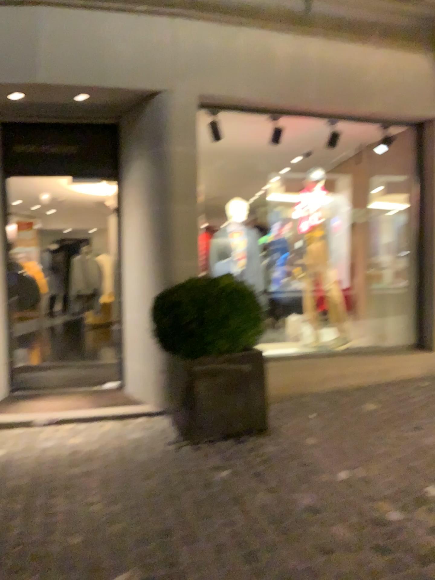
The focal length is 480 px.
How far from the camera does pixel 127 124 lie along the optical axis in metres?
4.53

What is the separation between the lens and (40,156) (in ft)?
15.2

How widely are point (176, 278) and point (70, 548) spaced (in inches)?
85.3

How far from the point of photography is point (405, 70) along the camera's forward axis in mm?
4477

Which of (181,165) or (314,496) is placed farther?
(181,165)

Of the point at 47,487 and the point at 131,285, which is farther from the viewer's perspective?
the point at 131,285

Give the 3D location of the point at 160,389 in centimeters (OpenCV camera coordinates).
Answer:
(-47, 90, 410)

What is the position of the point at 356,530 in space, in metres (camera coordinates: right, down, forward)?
(0.64, 1.13, 2.21)

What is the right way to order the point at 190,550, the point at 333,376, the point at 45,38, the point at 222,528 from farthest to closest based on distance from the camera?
the point at 333,376
the point at 45,38
the point at 222,528
the point at 190,550

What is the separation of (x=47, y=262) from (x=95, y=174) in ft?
3.22

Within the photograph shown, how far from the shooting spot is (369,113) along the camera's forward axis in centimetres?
450

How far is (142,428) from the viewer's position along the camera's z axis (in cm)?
362

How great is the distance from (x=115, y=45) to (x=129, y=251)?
5.79 feet

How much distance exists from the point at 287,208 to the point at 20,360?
115 inches

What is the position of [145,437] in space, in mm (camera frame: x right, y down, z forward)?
(-507, 1089, 3438)

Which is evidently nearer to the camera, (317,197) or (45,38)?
(45,38)

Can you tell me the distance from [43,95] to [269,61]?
74.4 inches

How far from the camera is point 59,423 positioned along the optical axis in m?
3.77

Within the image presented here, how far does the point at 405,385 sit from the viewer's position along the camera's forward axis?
14.3 ft

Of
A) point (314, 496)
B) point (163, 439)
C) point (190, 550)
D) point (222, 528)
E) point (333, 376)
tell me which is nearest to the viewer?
point (190, 550)

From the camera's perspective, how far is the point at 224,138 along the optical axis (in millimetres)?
4953

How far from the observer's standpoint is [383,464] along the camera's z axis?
286 cm

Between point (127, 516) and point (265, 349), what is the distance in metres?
2.45
